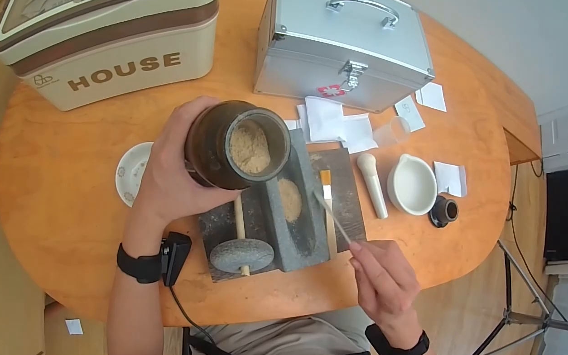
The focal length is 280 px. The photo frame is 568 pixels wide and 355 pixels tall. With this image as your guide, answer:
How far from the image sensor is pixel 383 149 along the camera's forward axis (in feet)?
1.564

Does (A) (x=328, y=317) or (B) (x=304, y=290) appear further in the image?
(A) (x=328, y=317)

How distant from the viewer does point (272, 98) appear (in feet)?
1.418

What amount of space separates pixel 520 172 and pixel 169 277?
2.422 metres

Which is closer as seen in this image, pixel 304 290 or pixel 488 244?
pixel 304 290

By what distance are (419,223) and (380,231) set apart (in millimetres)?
91

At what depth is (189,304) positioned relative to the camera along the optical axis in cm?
35.0

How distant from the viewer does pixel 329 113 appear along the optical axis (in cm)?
43.4

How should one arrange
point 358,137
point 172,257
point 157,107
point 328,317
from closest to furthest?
point 172,257 < point 157,107 < point 358,137 < point 328,317

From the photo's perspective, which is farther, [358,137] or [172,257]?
[358,137]

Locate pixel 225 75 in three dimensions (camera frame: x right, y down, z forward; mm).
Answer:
(-92, -164, 419)

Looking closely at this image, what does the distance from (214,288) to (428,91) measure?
56.9 centimetres

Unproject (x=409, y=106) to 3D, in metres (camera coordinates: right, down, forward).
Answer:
(0.249, -0.145, 0.504)

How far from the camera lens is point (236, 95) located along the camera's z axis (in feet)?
1.389

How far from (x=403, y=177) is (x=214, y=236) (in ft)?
0.999

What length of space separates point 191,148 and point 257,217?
15.5cm

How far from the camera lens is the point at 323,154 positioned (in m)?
0.399

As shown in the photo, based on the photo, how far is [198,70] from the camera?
0.386m

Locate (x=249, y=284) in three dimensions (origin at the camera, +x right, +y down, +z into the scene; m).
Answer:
(-0.050, 0.153, 0.378)

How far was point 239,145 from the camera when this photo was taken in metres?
0.236

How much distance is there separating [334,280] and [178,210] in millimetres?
275

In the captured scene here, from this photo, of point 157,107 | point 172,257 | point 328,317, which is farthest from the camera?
point 328,317

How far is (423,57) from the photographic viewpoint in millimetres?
340
